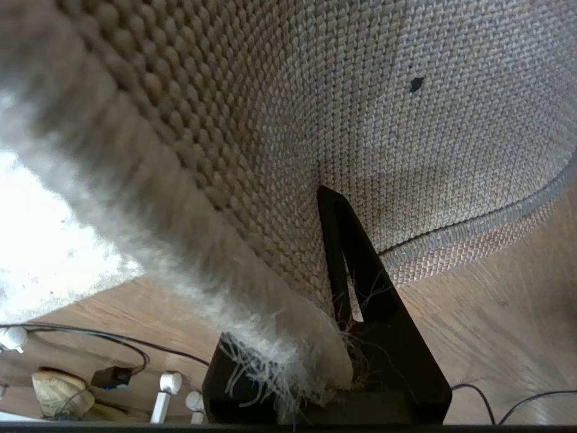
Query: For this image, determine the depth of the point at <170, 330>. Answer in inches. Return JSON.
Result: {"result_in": 26.2}
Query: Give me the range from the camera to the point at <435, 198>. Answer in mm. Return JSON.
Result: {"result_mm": 162}
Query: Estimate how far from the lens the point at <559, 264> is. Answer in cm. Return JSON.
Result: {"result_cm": 44.0}
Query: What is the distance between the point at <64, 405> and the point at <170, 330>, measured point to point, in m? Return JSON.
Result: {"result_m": 0.637}
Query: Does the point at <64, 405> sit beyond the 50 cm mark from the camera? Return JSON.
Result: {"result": true}
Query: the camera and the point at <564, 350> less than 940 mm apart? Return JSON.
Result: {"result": true}
